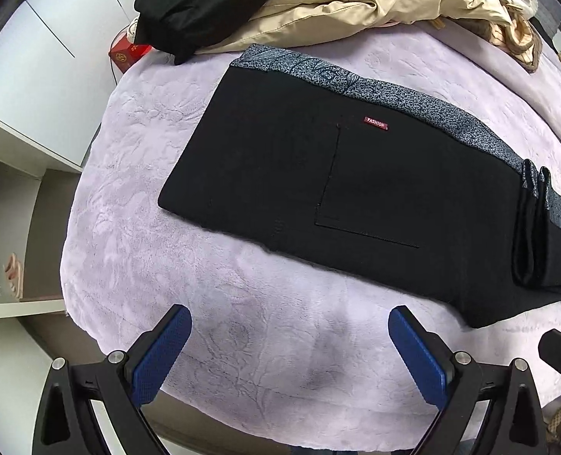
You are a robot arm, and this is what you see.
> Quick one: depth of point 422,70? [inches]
Roughly 8.3 in
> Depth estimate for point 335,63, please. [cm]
Roughly 21.7 cm
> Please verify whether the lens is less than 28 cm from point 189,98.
Yes
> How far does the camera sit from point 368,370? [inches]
Roughly 6.6 in
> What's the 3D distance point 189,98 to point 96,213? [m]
Roughly 0.160 m
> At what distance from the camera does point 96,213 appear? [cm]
Roughly 20.1 cm
